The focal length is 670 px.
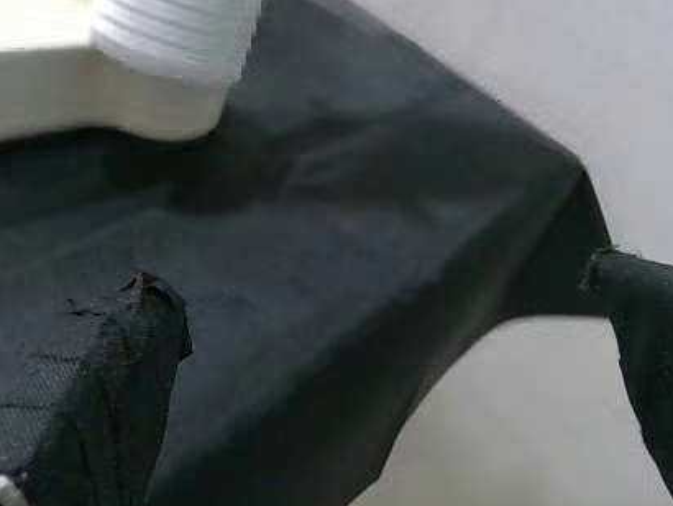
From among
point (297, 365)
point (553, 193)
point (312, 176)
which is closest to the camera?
point (297, 365)

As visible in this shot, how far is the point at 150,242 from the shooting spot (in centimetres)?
20.2

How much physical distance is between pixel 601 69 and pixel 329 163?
250 mm

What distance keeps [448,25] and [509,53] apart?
0.047m

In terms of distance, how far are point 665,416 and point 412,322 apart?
0.510 ft

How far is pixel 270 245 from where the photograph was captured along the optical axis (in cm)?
22.2

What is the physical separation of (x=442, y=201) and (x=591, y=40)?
216mm

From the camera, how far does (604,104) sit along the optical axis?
440mm

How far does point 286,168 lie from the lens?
0.260 metres

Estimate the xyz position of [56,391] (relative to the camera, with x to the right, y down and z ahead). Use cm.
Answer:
(-2.9, 1.4, 6.9)

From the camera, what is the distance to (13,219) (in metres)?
0.191

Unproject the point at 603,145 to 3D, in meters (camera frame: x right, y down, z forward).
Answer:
(0.182, -0.073, 0.451)

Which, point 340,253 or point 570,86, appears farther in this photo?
point 570,86

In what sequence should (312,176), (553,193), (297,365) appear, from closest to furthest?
(297,365), (312,176), (553,193)

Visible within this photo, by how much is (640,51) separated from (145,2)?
332mm

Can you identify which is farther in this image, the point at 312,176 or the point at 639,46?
the point at 639,46

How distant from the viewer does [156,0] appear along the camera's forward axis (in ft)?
0.690

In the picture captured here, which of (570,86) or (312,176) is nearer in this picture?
(312,176)

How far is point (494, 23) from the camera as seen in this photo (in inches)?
17.72

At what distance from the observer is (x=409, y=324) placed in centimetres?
24.0

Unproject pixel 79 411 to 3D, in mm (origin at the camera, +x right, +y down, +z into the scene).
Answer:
(-27, 16, 70)

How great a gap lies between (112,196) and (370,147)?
129 millimetres

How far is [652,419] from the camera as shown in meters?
0.090
